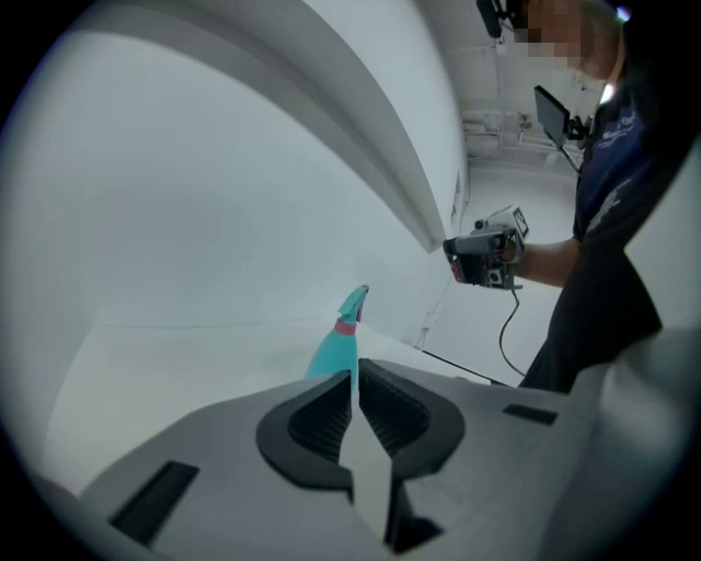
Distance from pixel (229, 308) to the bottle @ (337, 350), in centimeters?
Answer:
About 30.8 centimeters.
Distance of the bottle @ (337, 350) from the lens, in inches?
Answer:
About 8.5 inches.
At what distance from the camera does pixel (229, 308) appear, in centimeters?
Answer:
About 34.2 centimeters.
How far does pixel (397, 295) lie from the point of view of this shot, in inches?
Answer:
About 45.5 inches.
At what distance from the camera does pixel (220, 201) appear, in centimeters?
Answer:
About 27.0 centimeters.
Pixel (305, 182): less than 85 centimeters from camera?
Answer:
Yes.
